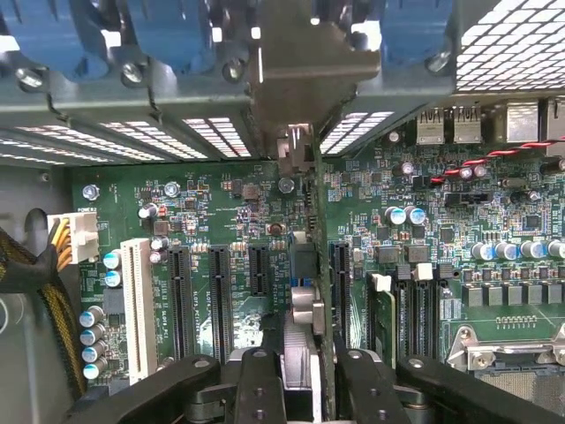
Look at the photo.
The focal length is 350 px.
How far away does pixel <324, 59> sit from the point where this was shot (inches)? -> 2.5 in
How far is the green motherboard @ <222, 203> located from pixel <49, 186> (inches)? -> 3.3 in
As seen in the photo, which lies farther from the camera: pixel <425, 381> or pixel <445, 140>? -> Pixel <445, 140>
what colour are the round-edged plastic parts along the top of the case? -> They're blue.
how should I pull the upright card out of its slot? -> Release any screw or latch holding it, then grip it by the edges or bracket and pull straight out of the slot without twisting.
From this vantage point, how far off is the green motherboard @ <222, 203> (inches)? -> 7.1 in
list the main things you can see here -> A circuit board with slots and capacitors, a metal case with vent grilles, cables, a card standing upright in a slot, and a black gripper.
